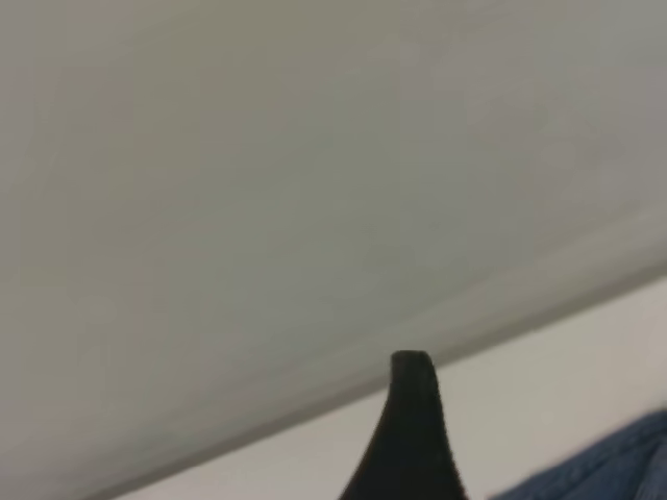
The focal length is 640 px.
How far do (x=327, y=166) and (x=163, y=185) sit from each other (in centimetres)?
12.4

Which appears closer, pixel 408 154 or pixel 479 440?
pixel 408 154

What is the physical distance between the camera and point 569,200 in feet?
2.015

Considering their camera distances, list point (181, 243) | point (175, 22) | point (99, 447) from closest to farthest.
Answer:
point (175, 22), point (181, 243), point (99, 447)

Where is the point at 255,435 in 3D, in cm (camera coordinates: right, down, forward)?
(-10.4, 21.9, 78.3)

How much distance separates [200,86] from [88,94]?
6.9cm

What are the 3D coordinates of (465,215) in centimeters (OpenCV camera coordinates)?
(11.5, -3.9, 58.9)

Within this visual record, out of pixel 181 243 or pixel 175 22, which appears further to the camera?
pixel 181 243

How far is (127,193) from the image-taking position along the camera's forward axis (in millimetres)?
470

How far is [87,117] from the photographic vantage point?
1.359ft

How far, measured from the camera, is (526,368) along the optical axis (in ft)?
2.417

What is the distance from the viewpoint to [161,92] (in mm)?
412

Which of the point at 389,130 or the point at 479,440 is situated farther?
the point at 479,440

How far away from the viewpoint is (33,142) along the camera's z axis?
421 mm

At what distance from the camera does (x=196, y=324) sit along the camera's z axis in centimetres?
61.5

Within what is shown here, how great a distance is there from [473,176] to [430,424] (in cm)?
47.3

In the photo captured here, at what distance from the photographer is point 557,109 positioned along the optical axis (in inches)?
20.27

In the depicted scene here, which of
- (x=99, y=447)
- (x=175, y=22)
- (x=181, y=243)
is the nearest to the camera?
(x=175, y=22)

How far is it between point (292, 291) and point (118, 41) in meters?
0.293

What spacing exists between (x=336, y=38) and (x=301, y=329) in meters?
0.337

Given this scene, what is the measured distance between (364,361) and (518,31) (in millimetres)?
428

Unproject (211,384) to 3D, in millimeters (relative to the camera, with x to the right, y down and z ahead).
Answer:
(-143, 141, 706)

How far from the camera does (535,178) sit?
576mm
